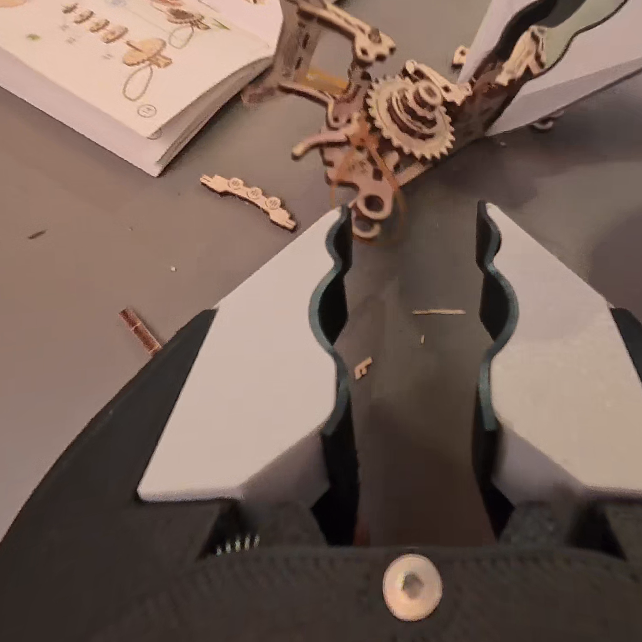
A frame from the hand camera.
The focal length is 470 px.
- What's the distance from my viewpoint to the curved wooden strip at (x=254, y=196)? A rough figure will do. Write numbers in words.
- Nineteen centimetres
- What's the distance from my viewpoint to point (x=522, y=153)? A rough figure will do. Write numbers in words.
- Twenty centimetres
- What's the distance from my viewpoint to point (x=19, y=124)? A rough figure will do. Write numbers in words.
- Twenty-one centimetres
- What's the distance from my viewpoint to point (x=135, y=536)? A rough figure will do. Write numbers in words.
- Seven centimetres
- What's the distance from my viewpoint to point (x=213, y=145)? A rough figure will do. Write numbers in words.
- Twenty centimetres
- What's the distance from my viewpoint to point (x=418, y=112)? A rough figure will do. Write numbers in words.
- Fourteen centimetres
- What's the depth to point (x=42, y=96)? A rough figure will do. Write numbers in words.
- Twenty centimetres
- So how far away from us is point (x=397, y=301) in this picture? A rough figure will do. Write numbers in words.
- Eighteen centimetres
